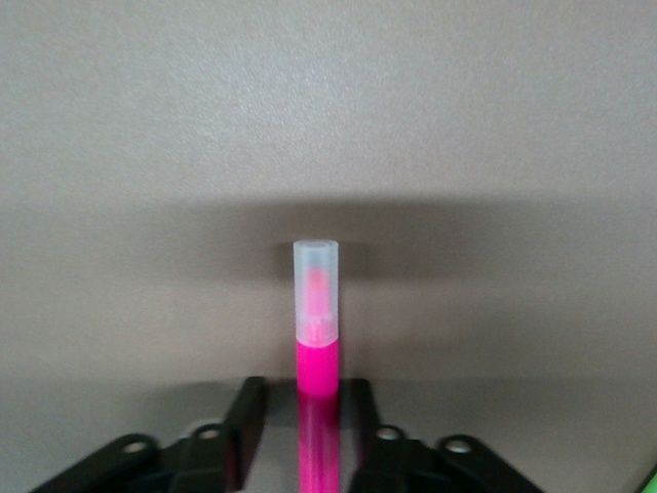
In this picture, how far from the camera is the pink marker at <316, 329>? Answer in millimeters. Just the number.
138
How far away from the viewer does the surface at <612, 335> sit? Answer in millimeters. Just the number.
144
Distance between the pink marker at <316, 329> and the surface at <542, 478> please
Answer in millimeters. Just the number.
111
Of the two, the surface at <542, 478> and the surface at <250, 48>, which one is farther back?
surface at <542, 478>
How far is the surface at <303, 256> away from the surface at <612, 335>? Answer in millimeters. Just the number.
116
The surface at <248, 37> and the surface at <295, 131>: distance? Answer in millimeters. Just the number.
32
Need depth of the surface at <295, 131> from the camera. Answer in millimeters. Just the number.
131
Looking at this photo, what's the depth of the surface at <121, 293>? Answer in millimeters. Just the number.
144
